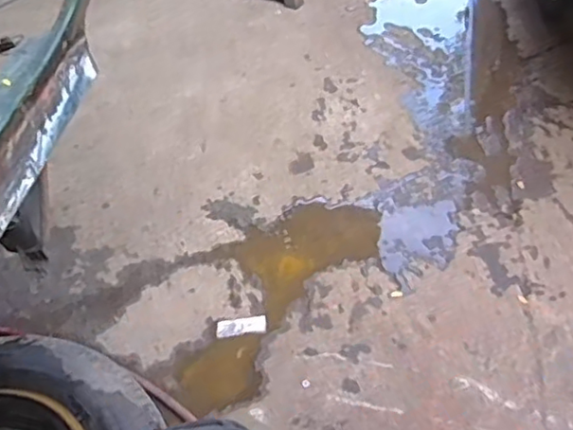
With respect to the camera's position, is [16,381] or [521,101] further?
[521,101]

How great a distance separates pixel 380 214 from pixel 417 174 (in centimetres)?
14.4

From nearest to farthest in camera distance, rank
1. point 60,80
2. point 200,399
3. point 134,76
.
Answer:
point 60,80 → point 200,399 → point 134,76

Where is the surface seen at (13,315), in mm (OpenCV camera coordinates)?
(-522, 193, 1196)

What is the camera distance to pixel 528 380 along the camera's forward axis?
1031mm

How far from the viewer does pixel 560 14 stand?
1707mm

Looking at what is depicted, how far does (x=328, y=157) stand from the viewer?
1434mm

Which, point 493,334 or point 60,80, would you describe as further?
point 493,334

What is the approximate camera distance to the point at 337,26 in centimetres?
187.2

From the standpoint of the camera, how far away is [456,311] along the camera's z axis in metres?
1.12

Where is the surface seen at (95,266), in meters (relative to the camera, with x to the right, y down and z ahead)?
(-0.385, 0.104, 1.257)

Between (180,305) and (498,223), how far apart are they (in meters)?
0.66

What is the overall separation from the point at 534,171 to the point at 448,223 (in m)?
0.24

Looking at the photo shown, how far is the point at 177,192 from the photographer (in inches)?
55.21

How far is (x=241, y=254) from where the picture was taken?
125.8 cm

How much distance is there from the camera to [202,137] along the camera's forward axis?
152.0 cm

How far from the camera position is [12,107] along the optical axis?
547mm

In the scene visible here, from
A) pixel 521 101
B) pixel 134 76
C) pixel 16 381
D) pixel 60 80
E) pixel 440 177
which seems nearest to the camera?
pixel 60 80

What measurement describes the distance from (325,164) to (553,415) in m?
0.69

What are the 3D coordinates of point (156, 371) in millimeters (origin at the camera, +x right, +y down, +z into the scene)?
(-224, 270, 1078)

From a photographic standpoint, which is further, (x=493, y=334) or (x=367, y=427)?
(x=493, y=334)

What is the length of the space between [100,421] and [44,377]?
12.7cm

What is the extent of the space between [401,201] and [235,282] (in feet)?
1.33
